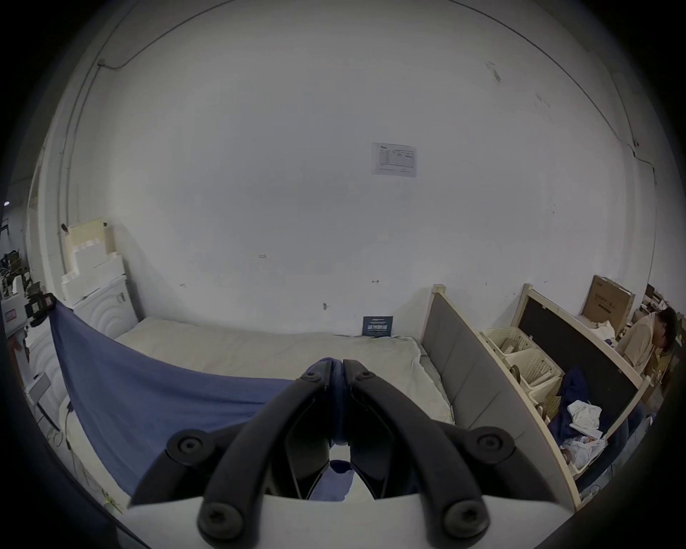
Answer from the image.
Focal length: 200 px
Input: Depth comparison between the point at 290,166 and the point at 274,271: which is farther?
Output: The point at 274,271
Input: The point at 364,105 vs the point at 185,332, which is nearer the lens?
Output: The point at 364,105
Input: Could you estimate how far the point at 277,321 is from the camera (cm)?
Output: Approx. 117.1 centimetres
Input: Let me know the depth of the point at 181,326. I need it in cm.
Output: Approx. 107.3 centimetres
